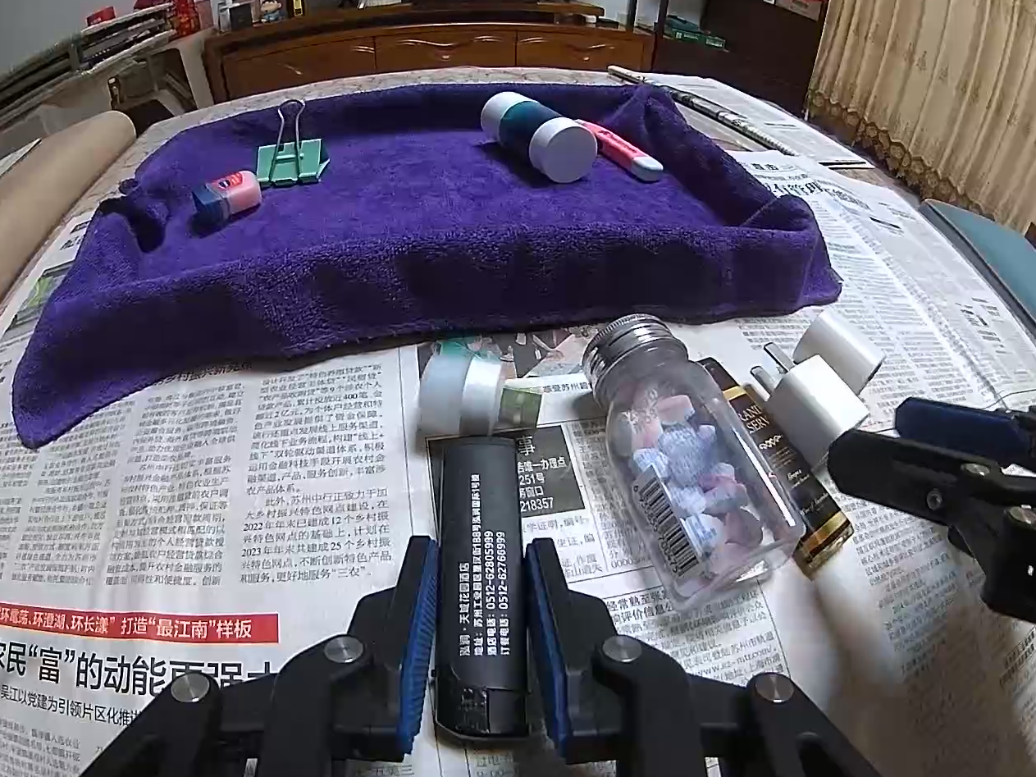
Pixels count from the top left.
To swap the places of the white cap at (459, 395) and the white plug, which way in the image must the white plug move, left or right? left
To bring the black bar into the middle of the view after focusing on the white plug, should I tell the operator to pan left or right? left
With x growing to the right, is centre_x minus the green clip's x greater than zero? yes
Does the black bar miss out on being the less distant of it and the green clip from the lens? no
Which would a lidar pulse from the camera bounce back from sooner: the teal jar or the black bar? the black bar
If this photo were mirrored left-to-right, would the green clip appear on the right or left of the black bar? right
